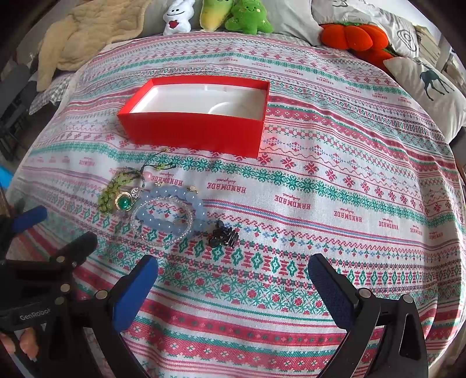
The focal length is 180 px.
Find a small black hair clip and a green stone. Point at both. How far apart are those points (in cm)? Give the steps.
Small black hair clip: at (223, 238), depth ≈ 15.2 cm
Green stone: at (124, 203), depth ≈ 16.8 cm
Difference in the image plane ≈ 11.3 cm
Depth difference = 16.8 - 15.2 = 1.6 cm
Straight-line distance = √(difference in the image plane² + depth difference²) = √(11.3² + 1.6²) = 11.4 cm
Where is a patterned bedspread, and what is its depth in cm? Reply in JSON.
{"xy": [335, 180], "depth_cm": 19.0}
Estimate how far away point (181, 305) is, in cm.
12.7
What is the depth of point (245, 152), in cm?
19.7
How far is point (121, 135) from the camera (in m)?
0.216
